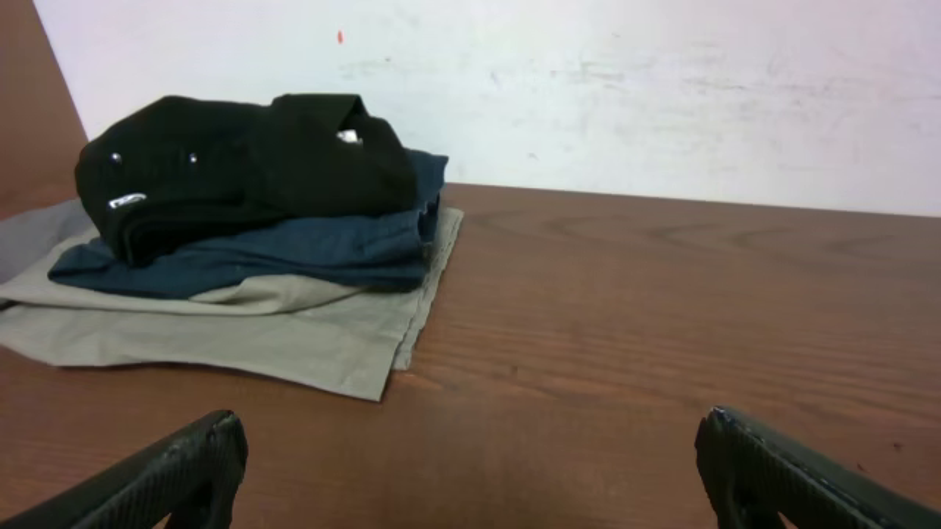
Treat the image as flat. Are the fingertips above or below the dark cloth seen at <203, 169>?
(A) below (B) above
A
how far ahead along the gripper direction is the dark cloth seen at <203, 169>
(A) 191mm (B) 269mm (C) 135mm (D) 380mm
B
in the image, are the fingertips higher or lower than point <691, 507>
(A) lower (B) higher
B
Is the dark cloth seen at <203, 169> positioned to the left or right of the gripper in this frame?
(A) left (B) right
A
